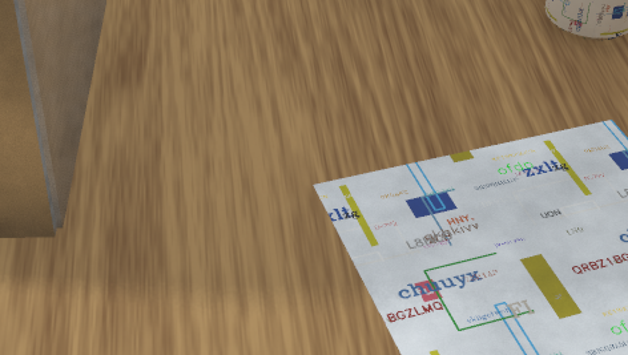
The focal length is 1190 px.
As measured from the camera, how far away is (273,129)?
0.77m

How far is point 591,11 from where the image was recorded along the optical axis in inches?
32.86

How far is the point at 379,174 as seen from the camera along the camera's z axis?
73.9 centimetres

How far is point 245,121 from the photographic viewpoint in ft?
2.56

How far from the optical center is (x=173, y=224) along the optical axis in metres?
0.70

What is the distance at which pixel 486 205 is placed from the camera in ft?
2.35

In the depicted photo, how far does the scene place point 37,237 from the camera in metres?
0.69

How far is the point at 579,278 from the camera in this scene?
671 millimetres
